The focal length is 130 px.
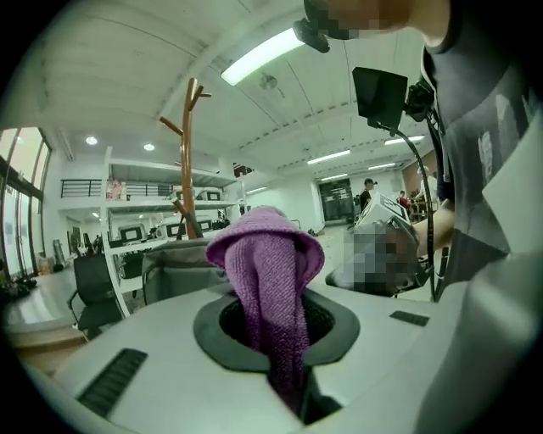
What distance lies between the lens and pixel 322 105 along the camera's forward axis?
1776 millimetres

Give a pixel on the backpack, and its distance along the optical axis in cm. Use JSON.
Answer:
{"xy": [174, 274], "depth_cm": 24.1}

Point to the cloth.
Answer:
[270,271]

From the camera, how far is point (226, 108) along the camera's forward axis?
163.5 cm

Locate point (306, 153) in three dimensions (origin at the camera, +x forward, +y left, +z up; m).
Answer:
(3.759, -1.094, 1.970)

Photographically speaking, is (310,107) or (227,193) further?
(227,193)

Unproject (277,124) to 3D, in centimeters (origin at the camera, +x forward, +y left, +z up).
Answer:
(225.8, -9.8, 184.9)

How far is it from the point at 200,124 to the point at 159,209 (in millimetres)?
1639

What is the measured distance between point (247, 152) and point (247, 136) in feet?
1.50

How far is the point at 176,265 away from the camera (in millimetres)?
248

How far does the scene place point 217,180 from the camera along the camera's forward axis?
2.03 metres

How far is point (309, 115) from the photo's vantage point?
2.06 metres

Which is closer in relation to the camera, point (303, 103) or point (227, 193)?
point (303, 103)

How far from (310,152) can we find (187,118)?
402.6 cm

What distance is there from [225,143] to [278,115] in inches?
54.55

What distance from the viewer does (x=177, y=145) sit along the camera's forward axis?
190.7 centimetres

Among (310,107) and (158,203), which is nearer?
(158,203)

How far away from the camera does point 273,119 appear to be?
2.09 meters

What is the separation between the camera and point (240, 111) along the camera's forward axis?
177.5 centimetres
